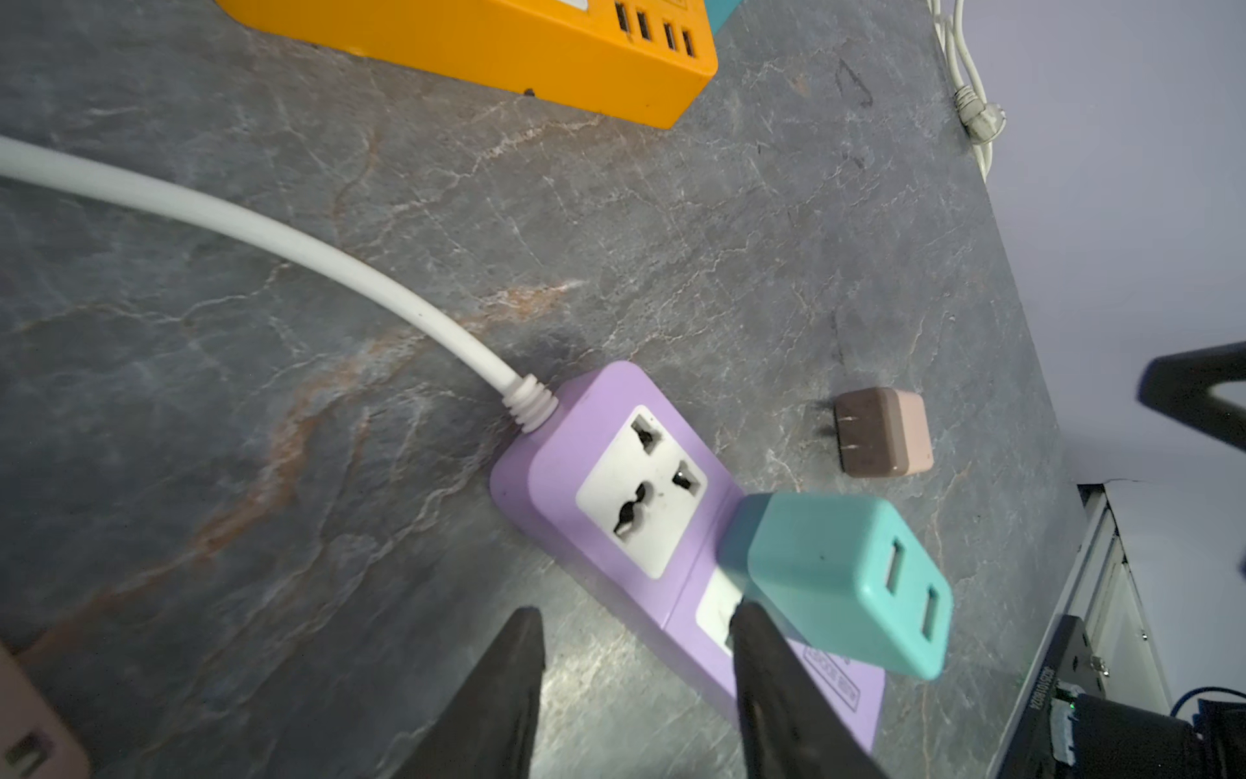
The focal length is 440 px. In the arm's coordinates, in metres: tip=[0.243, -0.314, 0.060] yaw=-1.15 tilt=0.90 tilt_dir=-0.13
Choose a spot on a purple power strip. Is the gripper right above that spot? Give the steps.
Purple power strip: pixel (542, 469)
Going straight down, the gripper lands at: (539, 600)
Gap right in the image ≈ -0.014 m
Gap up in the image ≈ 0.033 m
Image right, in the arm's axes = (cos(yaw), sin(yaw)) = (cos(-1.15), sin(-1.15)) = (0.408, -0.913)
Image up, in the arm's axes = (-sin(yaw), cos(yaw)) = (0.913, 0.408)
Move = gap right × image right + gap up × image up = -0.014 × (0.408, -0.913) + 0.033 × (0.913, 0.408) = (0.024, 0.026) m
Goal = tip + move = (0.243, -0.314) + (0.024, 0.026) = (0.267, -0.288) m
Distance to move = √(0.024² + 0.026²) = 0.035 m
Lined up (within 0.02 m)? 0.035 ≥ 0.02, so no
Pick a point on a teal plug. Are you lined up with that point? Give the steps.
Teal plug: pixel (828, 558)
Going straight down, the gripper lands at: (539, 600)
Gap right in the image ≈ 0.043 m
Gap up in the image ≈ 0.013 m
Image right, in the arm's axes = (cos(yaw), sin(yaw)) = (cos(-1.15), sin(-1.15)) = (0.408, -0.913)
Image up, in the arm's axes = (-sin(yaw), cos(yaw)) = (0.913, 0.408)
Move = gap right × image right + gap up × image up = 0.043 × (0.408, -0.913) + 0.013 × (0.913, 0.408) = (0.029, -0.034) m
Goal = tip + move = (0.243, -0.314) + (0.029, -0.034) = (0.272, -0.348) m
Distance to move = √(0.029² + (-0.034)²) = 0.045 m
Lined up (within 0.02 m)? 0.045 ≥ 0.02, so no
